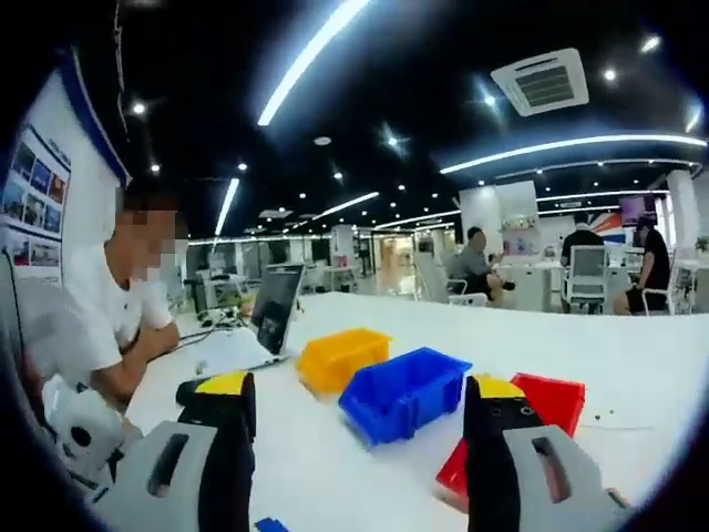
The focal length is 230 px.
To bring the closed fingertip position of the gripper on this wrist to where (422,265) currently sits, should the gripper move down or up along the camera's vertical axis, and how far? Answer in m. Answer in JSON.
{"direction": "up", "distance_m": 0.070}

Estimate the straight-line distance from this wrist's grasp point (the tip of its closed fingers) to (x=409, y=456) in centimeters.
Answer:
20.7

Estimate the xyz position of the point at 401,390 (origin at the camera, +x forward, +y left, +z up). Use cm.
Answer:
(35.5, -7.2, -20.8)

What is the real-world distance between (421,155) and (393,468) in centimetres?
382.7

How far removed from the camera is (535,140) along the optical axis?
228.3 centimetres

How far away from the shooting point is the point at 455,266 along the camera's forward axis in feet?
8.766

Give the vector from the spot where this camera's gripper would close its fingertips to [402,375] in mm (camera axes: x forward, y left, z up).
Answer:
(233, -62, -125)

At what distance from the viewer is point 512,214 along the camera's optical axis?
124.58 inches

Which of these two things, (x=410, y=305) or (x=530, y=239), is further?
(x=530, y=239)

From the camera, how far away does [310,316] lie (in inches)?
39.54

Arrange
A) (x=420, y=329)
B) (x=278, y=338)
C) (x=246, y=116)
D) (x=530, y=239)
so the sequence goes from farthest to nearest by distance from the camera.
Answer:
(x=530, y=239)
(x=246, y=116)
(x=420, y=329)
(x=278, y=338)

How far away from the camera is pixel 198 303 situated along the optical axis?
96.4 cm

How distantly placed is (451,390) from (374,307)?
2.659 ft

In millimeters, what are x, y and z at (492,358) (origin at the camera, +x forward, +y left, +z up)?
(439, -300, -204)

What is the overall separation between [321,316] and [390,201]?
4210mm

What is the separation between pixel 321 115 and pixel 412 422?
2.915 meters

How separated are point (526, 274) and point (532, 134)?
6.438 feet

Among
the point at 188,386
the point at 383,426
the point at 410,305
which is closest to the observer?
the point at 383,426

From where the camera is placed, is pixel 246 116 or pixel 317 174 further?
pixel 317 174

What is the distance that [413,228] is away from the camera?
4.760 meters

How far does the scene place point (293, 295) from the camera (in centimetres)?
56.9

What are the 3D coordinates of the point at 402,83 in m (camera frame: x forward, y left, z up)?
(1.769, -0.431, 1.833)

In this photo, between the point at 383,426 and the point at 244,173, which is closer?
the point at 383,426

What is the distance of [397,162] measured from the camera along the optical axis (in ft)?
11.639

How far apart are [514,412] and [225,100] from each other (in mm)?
2814

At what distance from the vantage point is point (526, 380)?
0.220m

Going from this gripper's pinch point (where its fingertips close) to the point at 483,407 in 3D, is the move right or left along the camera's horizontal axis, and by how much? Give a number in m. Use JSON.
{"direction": "right", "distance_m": 0.040}
